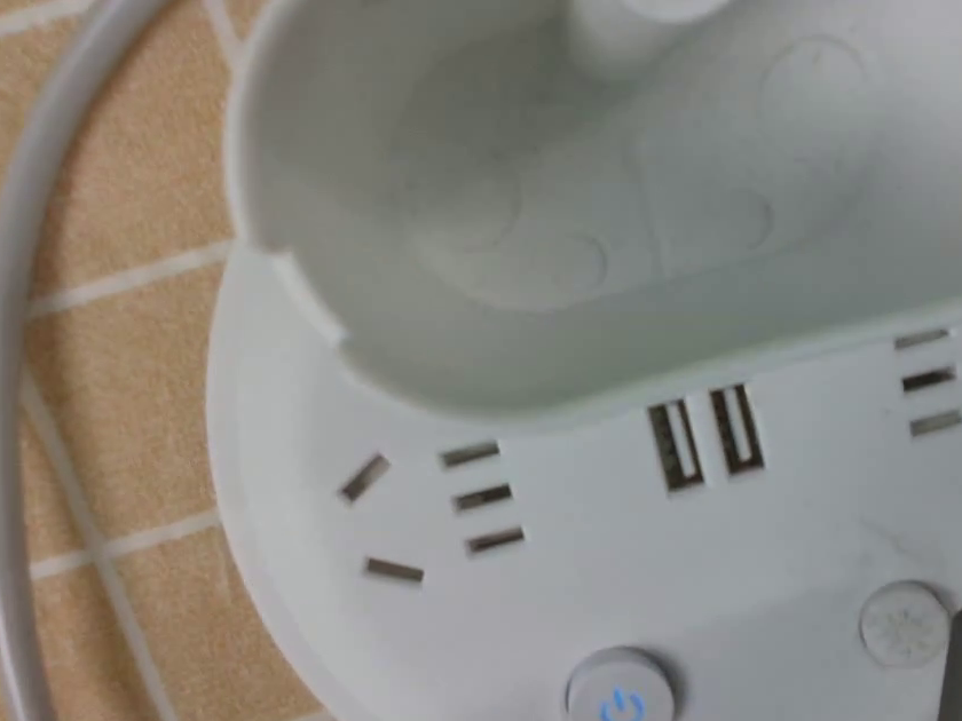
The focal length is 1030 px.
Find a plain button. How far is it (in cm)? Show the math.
Pixel: (903, 623)
Edge pixels: (898, 667), (910, 581)
Apparent span = √((910 − 898)² + (667 − 581)²) = 87 px
True span ≈ 1.4 cm
Depth = focal length × true span ÷ apparent span = 1030 × 1.4 ÷ 87 = 16.6 cm
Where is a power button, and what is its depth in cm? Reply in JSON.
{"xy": [620, 702], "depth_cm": 14.9}
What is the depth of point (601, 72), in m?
0.13
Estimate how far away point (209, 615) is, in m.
0.17
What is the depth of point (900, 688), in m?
0.16
